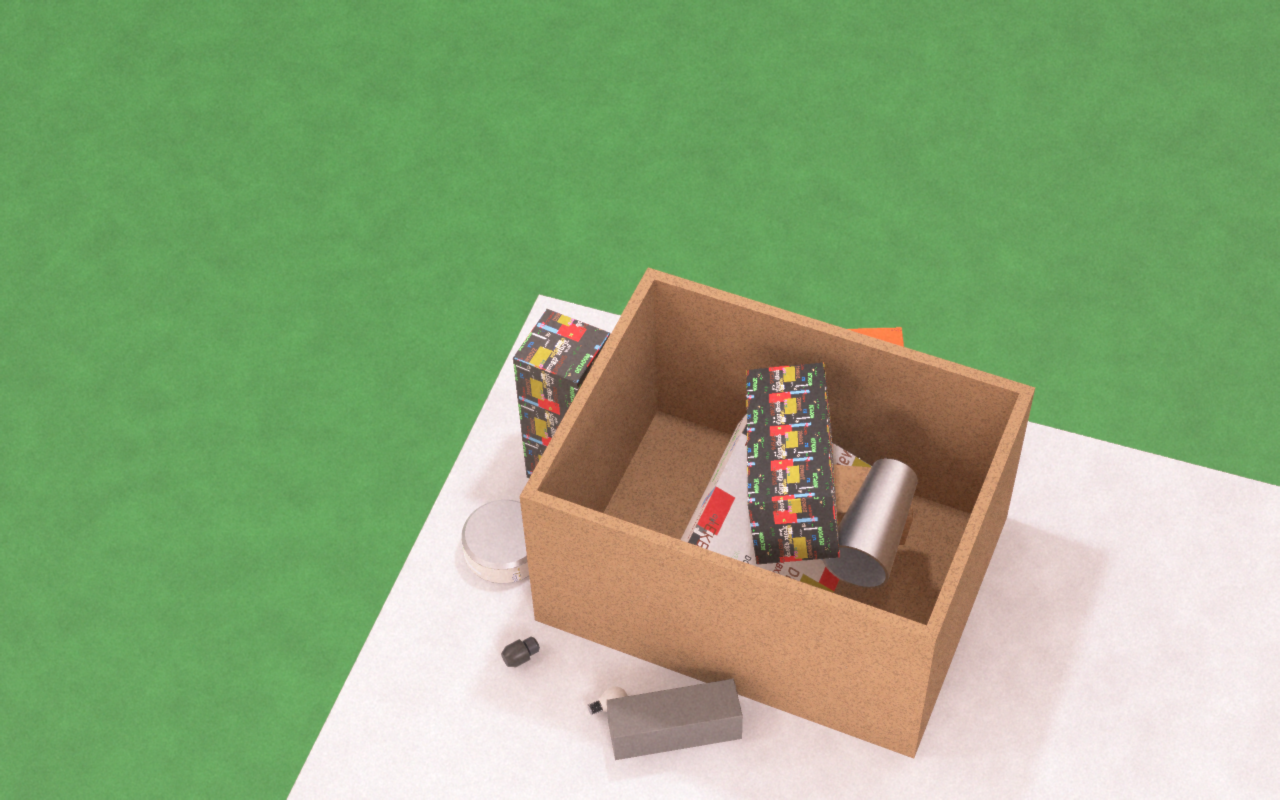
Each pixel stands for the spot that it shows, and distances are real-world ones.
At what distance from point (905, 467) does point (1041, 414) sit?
1.360 meters

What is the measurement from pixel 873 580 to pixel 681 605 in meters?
0.184

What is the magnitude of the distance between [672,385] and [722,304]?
0.167 m

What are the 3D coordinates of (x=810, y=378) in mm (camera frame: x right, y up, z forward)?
(165, 21, 1959)

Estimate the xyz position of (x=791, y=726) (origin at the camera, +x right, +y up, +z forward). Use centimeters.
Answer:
(14.6, -31.5, 195.2)

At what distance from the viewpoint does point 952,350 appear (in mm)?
3317

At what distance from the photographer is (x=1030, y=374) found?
3283mm

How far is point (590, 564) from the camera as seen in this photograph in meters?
1.898

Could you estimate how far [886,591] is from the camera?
6.688ft

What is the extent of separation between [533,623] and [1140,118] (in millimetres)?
2026

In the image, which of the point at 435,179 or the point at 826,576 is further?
the point at 435,179

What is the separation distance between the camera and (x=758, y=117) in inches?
143.81

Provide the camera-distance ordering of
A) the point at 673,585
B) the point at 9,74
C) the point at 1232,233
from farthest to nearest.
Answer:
the point at 9,74
the point at 1232,233
the point at 673,585

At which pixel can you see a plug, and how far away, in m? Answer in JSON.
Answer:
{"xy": [519, 651], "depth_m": 1.984}

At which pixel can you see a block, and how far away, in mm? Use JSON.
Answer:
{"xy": [674, 719], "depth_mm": 1907}

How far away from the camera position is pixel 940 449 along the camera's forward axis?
203.1 cm

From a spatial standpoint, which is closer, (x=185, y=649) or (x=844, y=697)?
(x=844, y=697)

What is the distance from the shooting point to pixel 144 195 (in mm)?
3570

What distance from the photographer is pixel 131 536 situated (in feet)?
10.273
